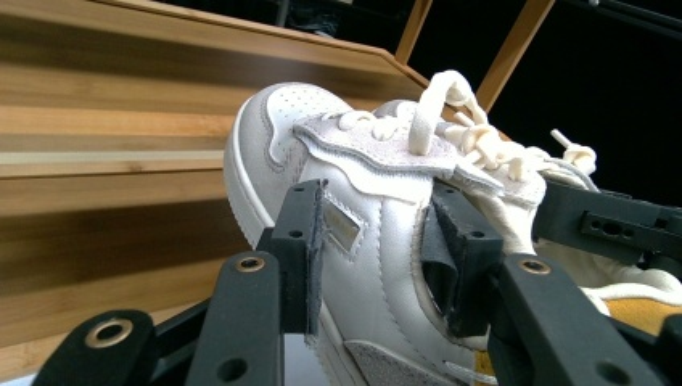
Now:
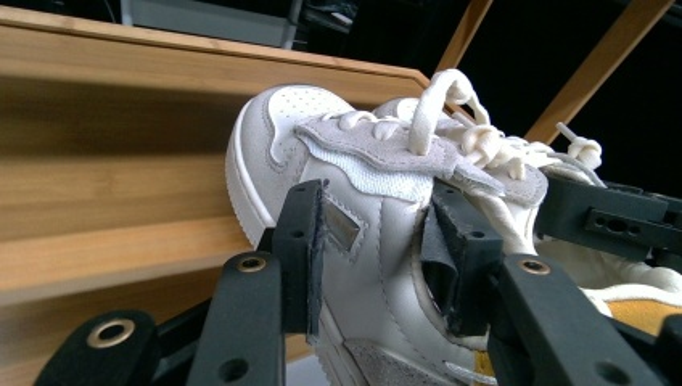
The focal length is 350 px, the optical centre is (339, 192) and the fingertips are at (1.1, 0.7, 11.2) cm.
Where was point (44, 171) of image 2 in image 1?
[27, 73]
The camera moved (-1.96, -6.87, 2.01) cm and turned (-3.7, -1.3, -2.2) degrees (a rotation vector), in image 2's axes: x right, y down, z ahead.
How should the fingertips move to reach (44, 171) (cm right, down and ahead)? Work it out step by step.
Same point in image 1: (27, 73)
Lens distortion: small
Corrected for the turn = (27, 73) rotated by (3.7, 1.3, 2.2) degrees = (39, 38)
Shift in y = 38 - 171 = -133 px
Pixels from centre = 38 - 192 = -154 px
Depth = (focal length × move down - pixels from centre × move ahead) / shift = (350 × (-6.87) - (-154) × 2.01) / (-133) = (-2404.5 - (-309.54)) / (-133) = -2094.96 / (-133) = 15.8 cm
Right of the camera ≈ -13.5 cm
Down from the camera ≈ -1.0 cm
Offset = (right, down, depth) - fingertips = (-13.5, -1.0, 15.8) - (1.1, 0.7, 11.2) = (-14.6, -1.7, 4.6) cm
Between the fingers? no
